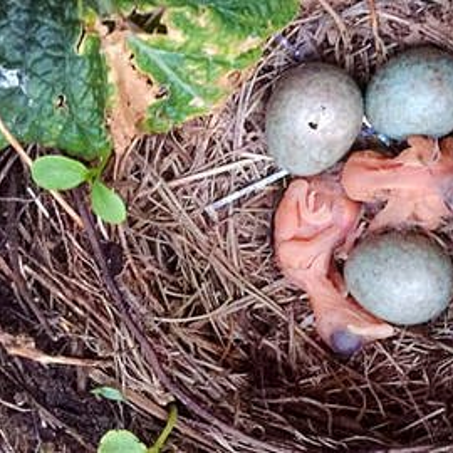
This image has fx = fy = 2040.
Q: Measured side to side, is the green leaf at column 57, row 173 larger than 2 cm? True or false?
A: False.
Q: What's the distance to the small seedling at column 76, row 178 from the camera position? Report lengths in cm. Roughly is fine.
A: Looks like 50 cm.
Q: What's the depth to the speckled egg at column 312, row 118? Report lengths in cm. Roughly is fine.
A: About 52 cm from the camera.
